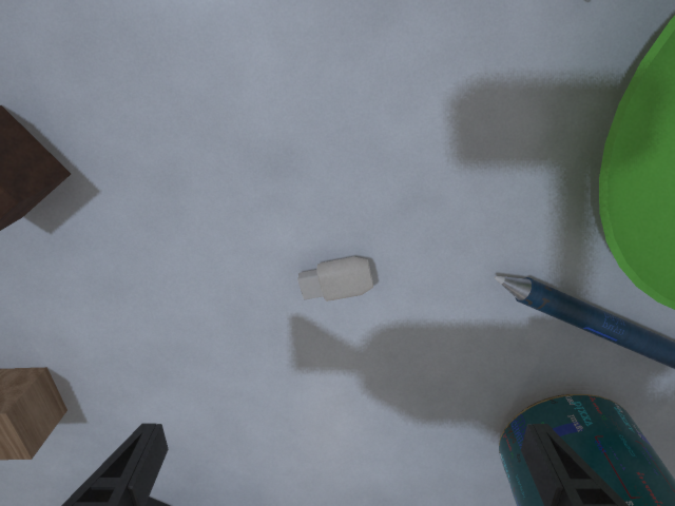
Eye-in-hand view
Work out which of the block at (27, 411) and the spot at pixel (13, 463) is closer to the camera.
That's the block at (27, 411).

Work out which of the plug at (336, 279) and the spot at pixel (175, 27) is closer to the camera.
That's the spot at pixel (175, 27).

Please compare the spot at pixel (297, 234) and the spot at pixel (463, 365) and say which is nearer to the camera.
The spot at pixel (297, 234) is nearer.

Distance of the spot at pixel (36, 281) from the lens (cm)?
Estimated at 21.9 cm.

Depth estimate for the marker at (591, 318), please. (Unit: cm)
20.5 cm from the camera.

